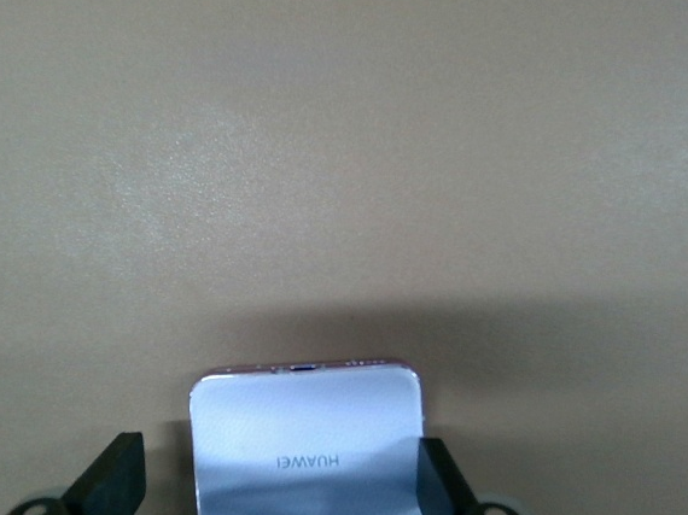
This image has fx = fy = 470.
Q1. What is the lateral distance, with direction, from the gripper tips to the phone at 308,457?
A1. Right by 0.3 inches.

